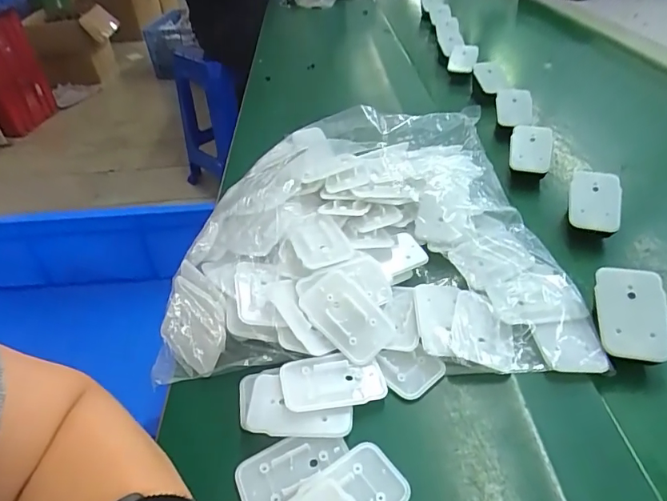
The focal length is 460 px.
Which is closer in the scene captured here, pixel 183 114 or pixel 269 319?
pixel 269 319

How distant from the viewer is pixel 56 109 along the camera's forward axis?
1.94m

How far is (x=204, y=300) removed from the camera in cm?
34.8

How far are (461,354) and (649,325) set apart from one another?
0.414ft

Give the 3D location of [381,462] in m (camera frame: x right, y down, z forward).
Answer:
(0.029, 0.129, 0.282)

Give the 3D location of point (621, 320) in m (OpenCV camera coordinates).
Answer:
(0.197, 0.048, 0.317)

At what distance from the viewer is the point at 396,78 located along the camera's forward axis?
1.00 meters

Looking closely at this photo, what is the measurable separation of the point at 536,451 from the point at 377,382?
4.14 inches

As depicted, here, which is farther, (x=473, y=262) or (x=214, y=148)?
(x=214, y=148)

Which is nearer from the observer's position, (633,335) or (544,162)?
(633,335)

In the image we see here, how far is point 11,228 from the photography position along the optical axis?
2.333 feet

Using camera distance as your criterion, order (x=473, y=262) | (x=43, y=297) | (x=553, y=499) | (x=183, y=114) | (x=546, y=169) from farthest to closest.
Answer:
(x=183, y=114) → (x=43, y=297) → (x=546, y=169) → (x=473, y=262) → (x=553, y=499)

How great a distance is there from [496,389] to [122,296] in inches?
26.36

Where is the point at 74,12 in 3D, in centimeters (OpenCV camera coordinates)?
(-111.6, -102.7, 200.2)

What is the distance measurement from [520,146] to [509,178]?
0.121 ft

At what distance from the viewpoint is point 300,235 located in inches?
15.29

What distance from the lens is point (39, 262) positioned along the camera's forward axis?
739 mm

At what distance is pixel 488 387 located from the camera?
317 mm

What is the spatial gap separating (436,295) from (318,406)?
0.13 metres

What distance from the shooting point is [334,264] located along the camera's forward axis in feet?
1.21

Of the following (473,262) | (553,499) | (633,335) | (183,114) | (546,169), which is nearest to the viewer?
(553,499)

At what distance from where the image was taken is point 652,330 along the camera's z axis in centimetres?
30.9

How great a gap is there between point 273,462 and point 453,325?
15.1cm
